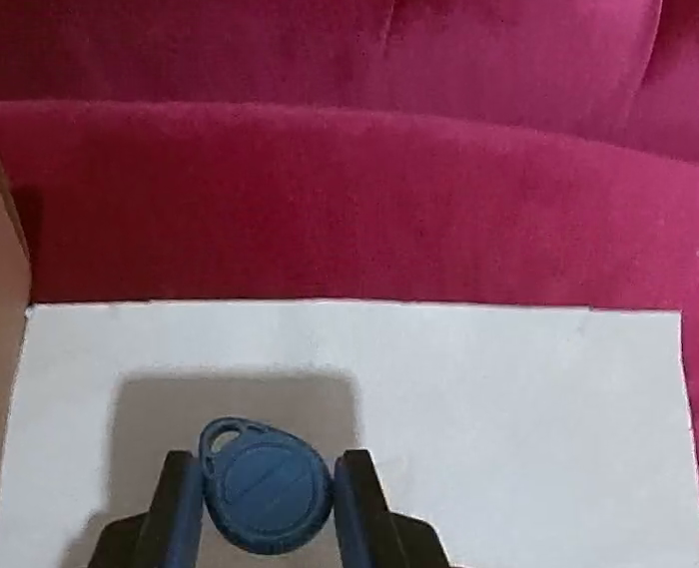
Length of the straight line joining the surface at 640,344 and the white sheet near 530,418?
about 7.5 cm

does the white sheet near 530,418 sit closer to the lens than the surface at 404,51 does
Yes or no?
yes

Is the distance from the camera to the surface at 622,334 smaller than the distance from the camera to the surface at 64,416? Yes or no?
no

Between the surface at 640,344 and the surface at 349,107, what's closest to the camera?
the surface at 640,344

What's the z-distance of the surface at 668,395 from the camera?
about 26.2 cm

